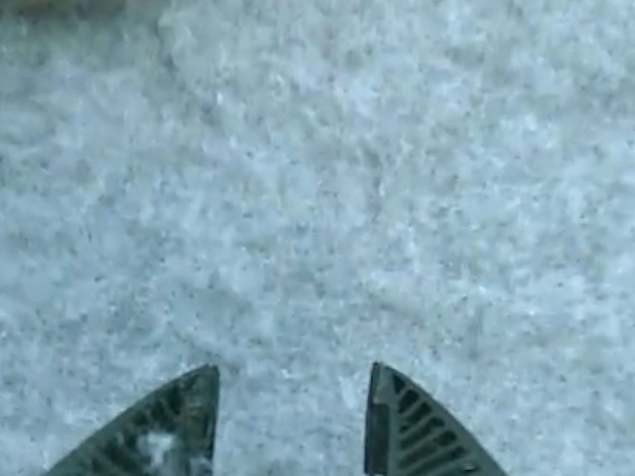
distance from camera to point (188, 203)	139 millimeters.
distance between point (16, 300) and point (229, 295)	41 millimeters.
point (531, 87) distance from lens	147 millimeters.
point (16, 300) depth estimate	134 millimeters.
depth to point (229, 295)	136 millimeters.
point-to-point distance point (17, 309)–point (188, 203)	39 millimeters.
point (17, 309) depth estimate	134 millimeters.
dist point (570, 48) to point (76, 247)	108 millimeters.
